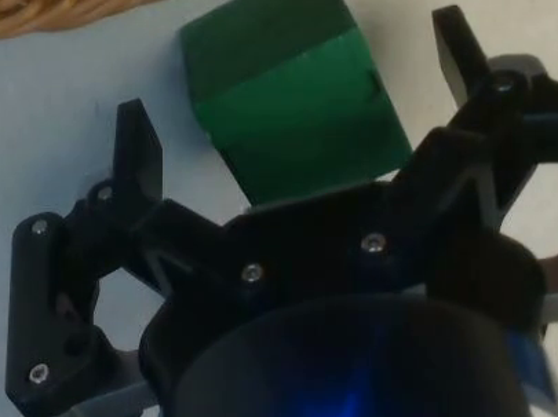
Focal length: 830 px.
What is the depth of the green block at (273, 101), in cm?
21.4
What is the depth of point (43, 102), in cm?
27.7
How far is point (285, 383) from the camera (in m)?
0.112
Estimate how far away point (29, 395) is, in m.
0.148
